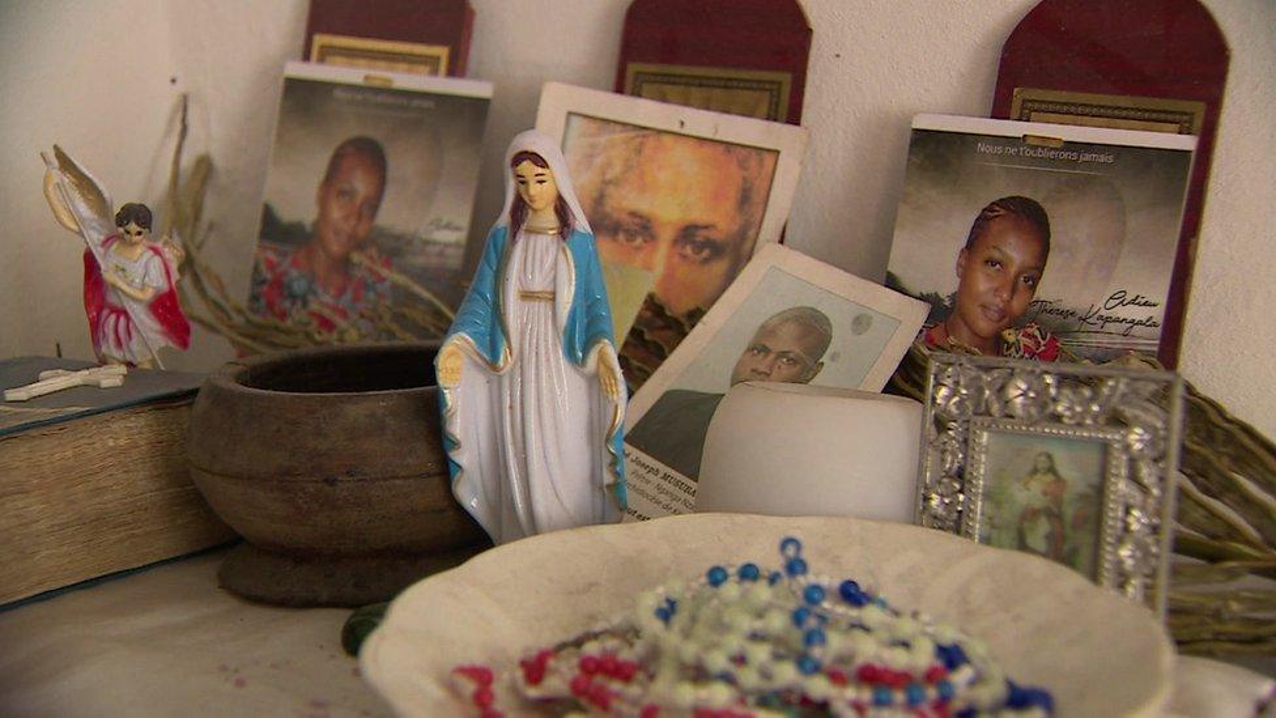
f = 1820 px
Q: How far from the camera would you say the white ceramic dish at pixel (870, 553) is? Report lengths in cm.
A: Approximately 55 cm.
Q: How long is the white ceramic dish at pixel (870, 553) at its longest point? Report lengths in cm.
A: About 22 cm.
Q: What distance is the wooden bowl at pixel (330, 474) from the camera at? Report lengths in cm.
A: About 59 cm from the camera.
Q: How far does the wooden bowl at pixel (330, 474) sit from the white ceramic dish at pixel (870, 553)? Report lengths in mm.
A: My estimate is 176 mm.
